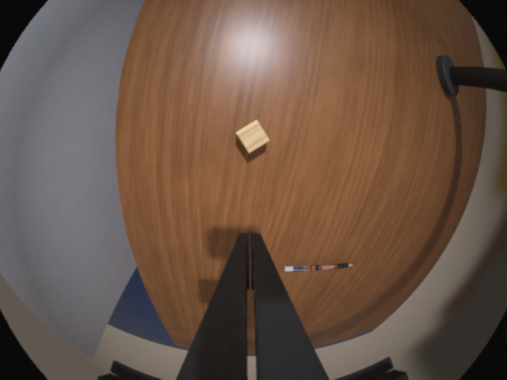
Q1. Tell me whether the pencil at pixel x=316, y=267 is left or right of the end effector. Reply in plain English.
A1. Confirmed: right.

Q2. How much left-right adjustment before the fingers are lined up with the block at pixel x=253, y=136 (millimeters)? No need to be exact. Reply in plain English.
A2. 4 millimeters right, roughly.

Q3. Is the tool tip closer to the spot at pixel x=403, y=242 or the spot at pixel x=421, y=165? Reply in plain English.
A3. The spot at pixel x=421, y=165, it's closer.

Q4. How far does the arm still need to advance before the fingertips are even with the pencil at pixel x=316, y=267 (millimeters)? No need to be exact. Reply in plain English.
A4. Something like 97 millimeters.

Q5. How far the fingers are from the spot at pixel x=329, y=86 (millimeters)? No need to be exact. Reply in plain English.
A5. It measures 185 millimeters.

